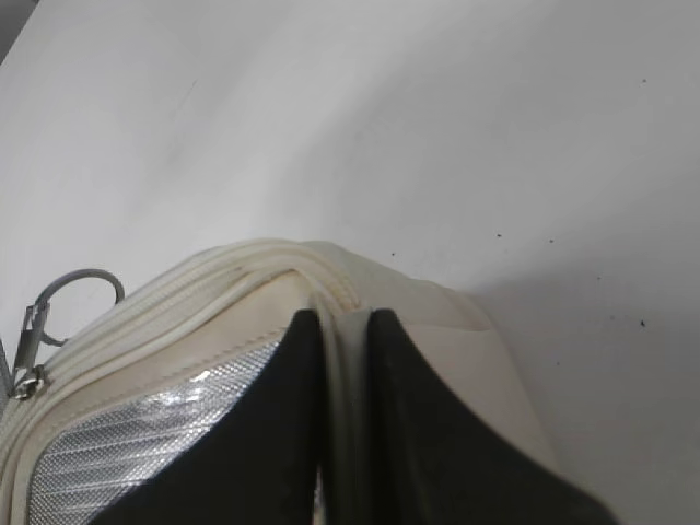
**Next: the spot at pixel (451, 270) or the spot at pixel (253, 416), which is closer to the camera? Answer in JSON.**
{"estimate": "spot at pixel (253, 416)"}

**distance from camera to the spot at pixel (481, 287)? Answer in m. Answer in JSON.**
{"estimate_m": 0.243}

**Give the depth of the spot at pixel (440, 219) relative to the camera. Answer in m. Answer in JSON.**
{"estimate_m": 0.257}

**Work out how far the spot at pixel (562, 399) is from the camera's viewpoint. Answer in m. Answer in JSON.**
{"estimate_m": 0.220}

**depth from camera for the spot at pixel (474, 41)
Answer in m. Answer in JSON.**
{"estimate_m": 0.257}

